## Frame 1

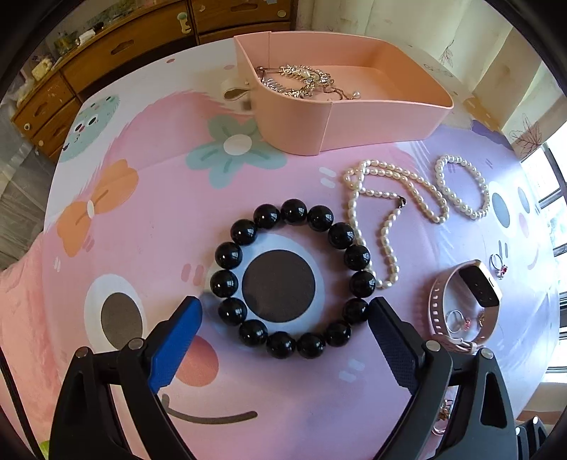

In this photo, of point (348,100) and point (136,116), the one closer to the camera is point (348,100).
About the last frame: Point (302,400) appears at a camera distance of 0.100 m.
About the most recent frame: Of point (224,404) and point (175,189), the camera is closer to point (224,404).
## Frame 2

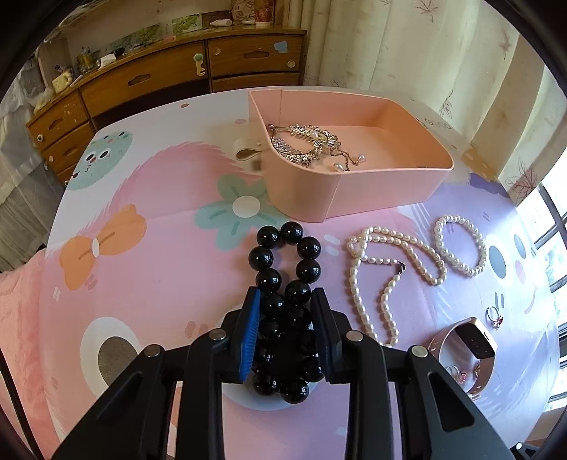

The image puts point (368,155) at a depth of 0.202 m.
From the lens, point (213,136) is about 0.206 m away.
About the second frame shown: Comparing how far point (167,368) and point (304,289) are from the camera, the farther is point (304,289).
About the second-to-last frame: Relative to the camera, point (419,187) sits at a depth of 0.140 m.
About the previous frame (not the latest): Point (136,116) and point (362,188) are 0.223 m apart.
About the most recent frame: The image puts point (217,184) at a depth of 0.171 m.
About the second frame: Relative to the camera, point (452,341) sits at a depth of 0.113 m.
